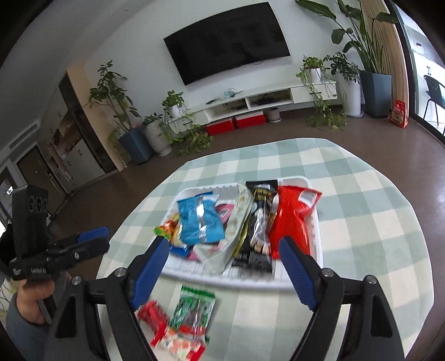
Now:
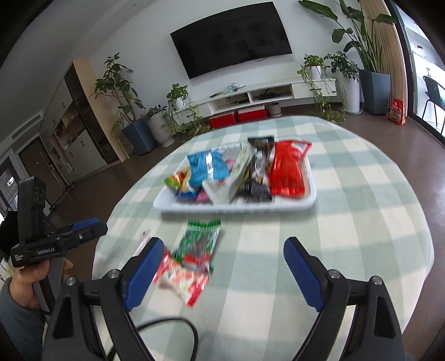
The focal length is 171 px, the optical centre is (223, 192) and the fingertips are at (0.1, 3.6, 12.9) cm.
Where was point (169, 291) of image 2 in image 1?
[168, 355]
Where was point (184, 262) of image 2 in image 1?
[180, 332]
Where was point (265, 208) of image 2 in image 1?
[263, 286]
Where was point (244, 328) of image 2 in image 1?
out of view
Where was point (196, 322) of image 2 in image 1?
out of view
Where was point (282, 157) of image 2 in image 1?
[287, 213]
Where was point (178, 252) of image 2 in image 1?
[173, 322]
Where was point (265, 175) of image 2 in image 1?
[266, 241]
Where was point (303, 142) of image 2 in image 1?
[312, 191]
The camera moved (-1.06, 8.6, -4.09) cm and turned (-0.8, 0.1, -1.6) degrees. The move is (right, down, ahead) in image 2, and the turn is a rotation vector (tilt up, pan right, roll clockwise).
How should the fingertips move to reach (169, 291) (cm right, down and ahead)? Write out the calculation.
Same point in image 1: (168, 355)
Lens distortion: too large to triangulate
Depth by eye ~ 18.8 cm
Right of the camera ~ -7.0 cm
Down from the camera ~ 13.0 cm
From the fingertips = (right, down, depth) - fingertips = (-7.0, 13.0, 18.8) - (0.1, 3.6, 12.9) = (-7.1, 9.4, 5.9) cm
Is that point where the fingertips would close? no
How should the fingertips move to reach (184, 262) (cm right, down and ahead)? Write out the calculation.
Same point in image 1: (180, 332)
Lens distortion: too large to triangulate
Depth by eye ~ 20.2 cm
Right of the camera ~ -5.0 cm
Down from the camera ~ 9.0 cm
From the fingertips = (right, down, depth) - fingertips = (-5.0, 9.0, 20.2) - (0.1, 3.6, 12.9) = (-5.1, 5.4, 7.3) cm
Is that point where the fingertips would close? no
